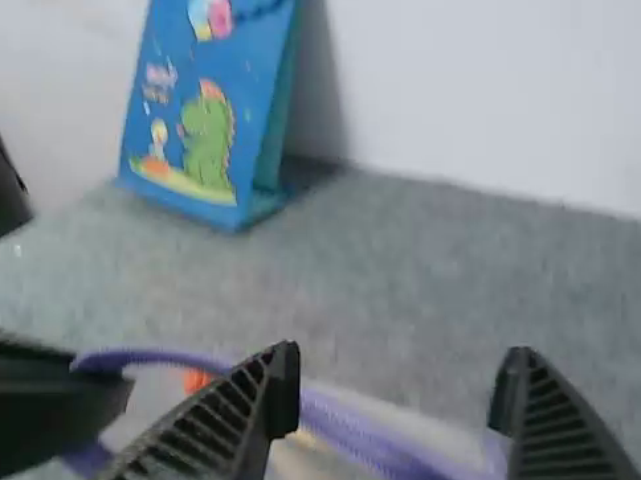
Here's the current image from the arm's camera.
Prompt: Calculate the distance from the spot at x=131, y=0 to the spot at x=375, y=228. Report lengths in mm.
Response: about 442 mm

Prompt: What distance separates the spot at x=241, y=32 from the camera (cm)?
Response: about 55.2 cm

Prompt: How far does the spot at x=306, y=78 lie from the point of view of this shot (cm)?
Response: about 60.5 cm

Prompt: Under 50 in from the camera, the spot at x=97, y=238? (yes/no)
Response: yes

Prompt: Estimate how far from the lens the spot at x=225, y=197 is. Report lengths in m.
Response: about 0.562 m

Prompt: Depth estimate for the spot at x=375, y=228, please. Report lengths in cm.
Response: about 51.7 cm

